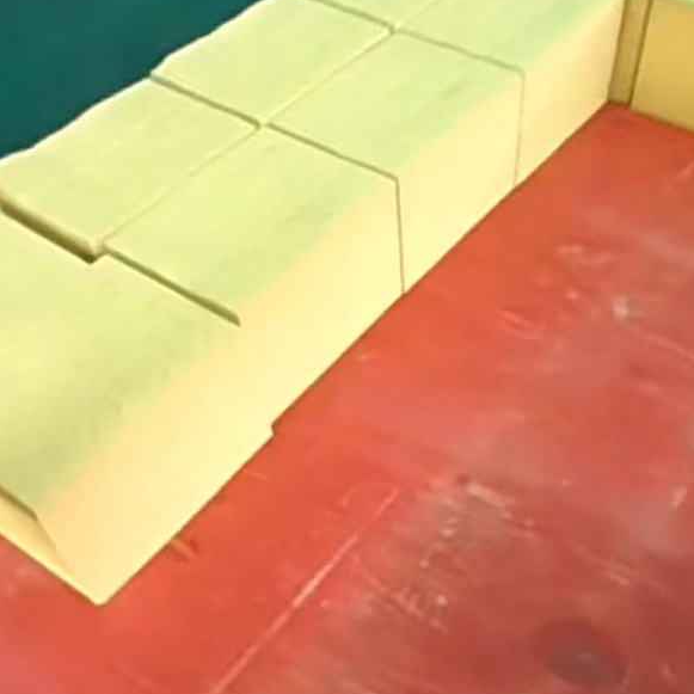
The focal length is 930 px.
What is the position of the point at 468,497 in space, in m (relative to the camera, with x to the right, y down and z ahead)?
(0.077, 0.095, 0.585)

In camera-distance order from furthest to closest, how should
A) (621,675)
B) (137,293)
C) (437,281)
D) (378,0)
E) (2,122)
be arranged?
1. (2,122)
2. (378,0)
3. (437,281)
4. (137,293)
5. (621,675)

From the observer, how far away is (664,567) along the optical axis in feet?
1.802

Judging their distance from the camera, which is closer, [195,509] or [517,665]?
[517,665]

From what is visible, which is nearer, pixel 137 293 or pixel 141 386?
pixel 141 386

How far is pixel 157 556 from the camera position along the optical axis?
0.565 m

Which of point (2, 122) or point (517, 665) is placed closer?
point (517, 665)

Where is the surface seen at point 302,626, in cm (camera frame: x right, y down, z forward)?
(-2.5, 16.1, 52.9)

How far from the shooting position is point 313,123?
680mm

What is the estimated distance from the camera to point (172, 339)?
54.1 cm

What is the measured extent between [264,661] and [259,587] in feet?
0.155

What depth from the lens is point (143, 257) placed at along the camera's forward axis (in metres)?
0.591

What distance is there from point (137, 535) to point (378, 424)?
0.581ft

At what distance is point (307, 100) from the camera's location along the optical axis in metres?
0.700

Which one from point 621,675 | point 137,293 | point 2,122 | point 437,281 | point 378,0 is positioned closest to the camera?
point 621,675

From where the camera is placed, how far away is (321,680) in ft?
1.658

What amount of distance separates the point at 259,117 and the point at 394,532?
31.6cm

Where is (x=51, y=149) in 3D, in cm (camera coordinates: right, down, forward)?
(-20.9, -13.9, 66.9)

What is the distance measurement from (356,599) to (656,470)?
211 millimetres

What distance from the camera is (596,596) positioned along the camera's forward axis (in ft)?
1.763

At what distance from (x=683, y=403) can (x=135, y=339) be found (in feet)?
1.187

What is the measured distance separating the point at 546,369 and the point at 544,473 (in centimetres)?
9.0

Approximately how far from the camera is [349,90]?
706 mm
